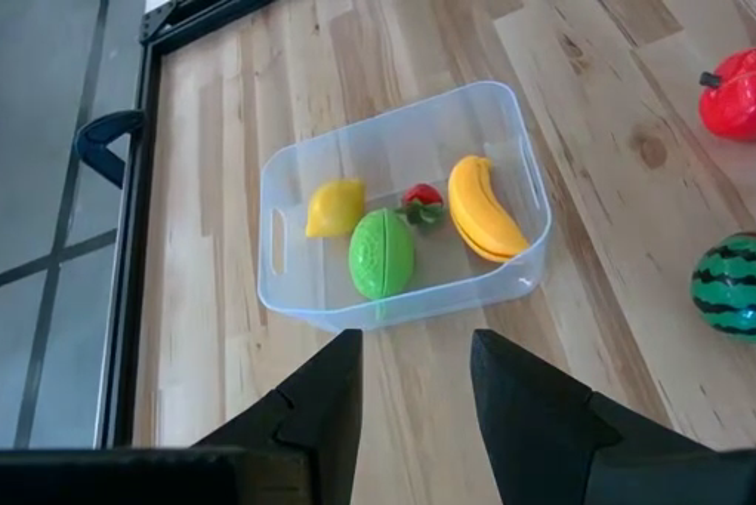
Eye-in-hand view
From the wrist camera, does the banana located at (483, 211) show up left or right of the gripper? Right.
